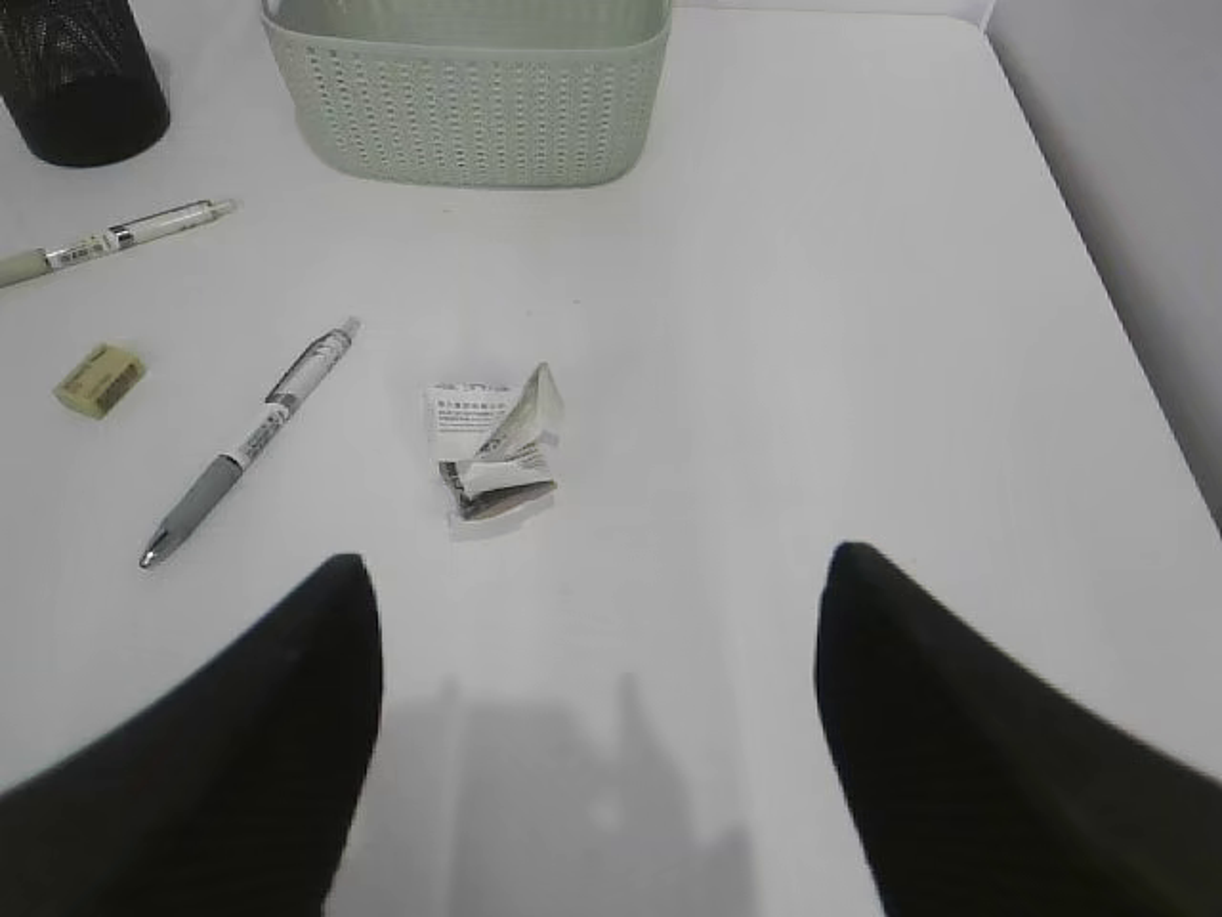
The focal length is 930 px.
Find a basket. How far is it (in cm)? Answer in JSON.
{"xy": [468, 96], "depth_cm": 47.0}
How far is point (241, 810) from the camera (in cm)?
7.8
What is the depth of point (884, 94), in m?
0.591
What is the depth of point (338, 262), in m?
0.484
